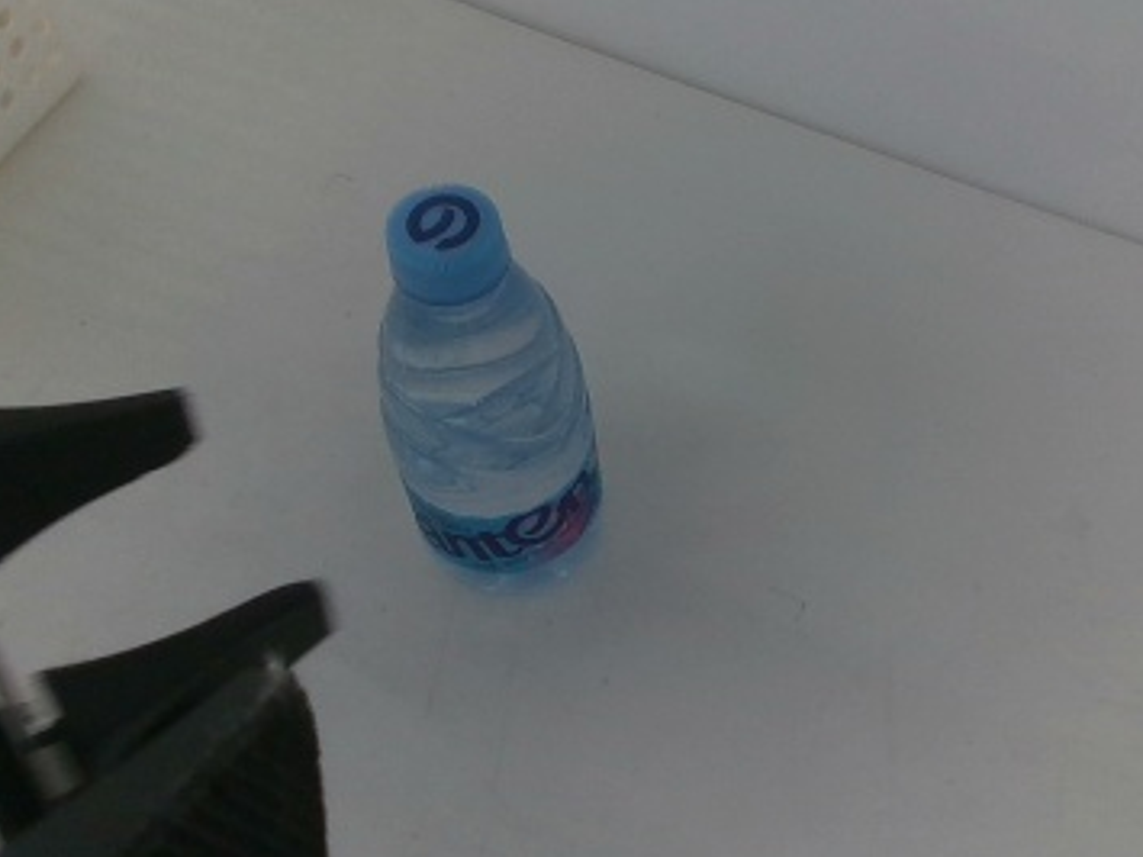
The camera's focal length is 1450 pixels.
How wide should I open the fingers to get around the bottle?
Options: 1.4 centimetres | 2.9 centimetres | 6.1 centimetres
6.1 centimetres
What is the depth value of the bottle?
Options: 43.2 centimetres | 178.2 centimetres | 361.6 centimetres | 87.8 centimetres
43.2 centimetres
